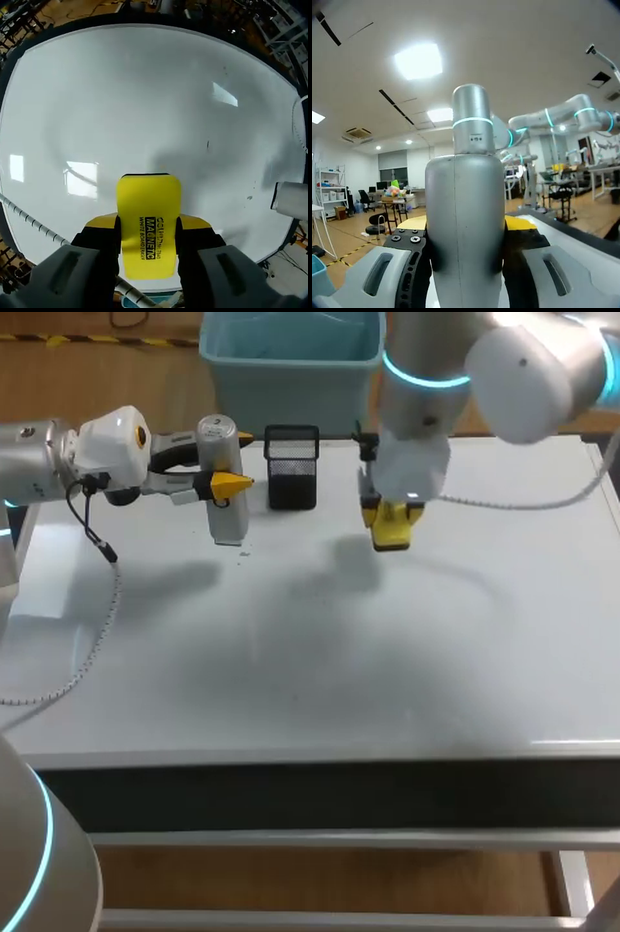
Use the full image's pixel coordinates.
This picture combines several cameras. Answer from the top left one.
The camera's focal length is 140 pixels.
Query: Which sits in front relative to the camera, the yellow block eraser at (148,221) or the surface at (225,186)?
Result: the yellow block eraser at (148,221)
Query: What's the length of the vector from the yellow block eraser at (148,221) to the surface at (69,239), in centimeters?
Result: about 19.9 cm
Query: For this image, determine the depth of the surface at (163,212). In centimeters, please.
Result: about 9.3 cm
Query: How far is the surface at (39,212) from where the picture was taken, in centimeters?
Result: about 16.7 cm
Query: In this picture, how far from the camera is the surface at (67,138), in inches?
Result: about 6.8 in
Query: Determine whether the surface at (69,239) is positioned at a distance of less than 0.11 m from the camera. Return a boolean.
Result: false
